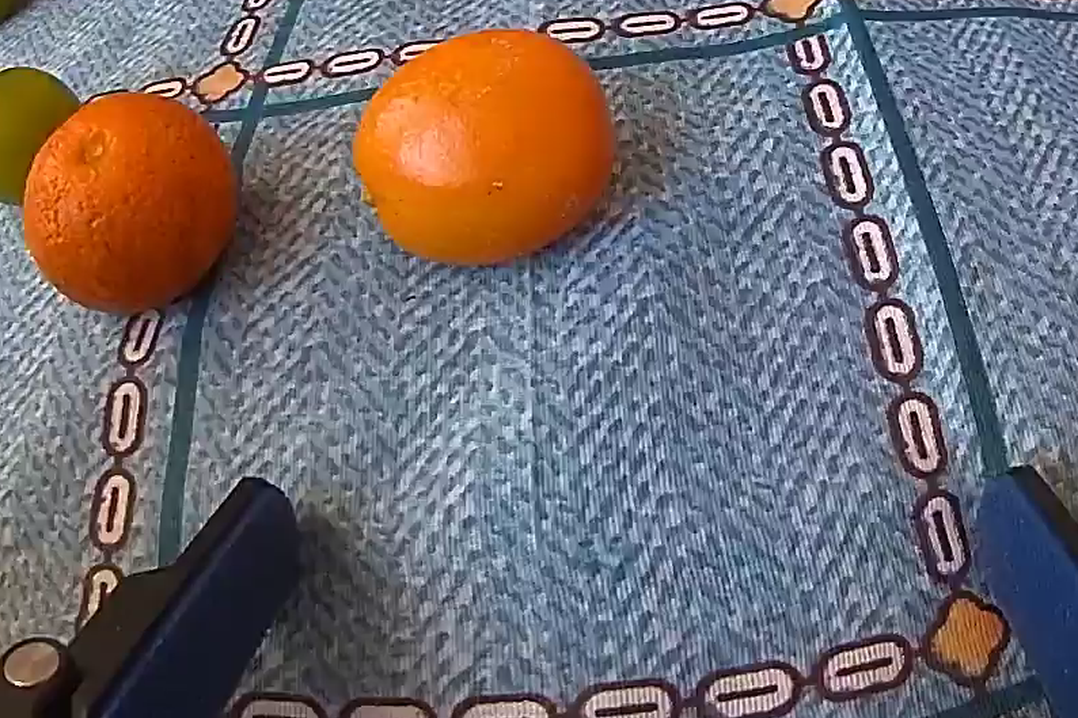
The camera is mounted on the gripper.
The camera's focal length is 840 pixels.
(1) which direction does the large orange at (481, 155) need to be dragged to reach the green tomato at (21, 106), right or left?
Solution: left
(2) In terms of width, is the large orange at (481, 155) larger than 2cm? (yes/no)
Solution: yes
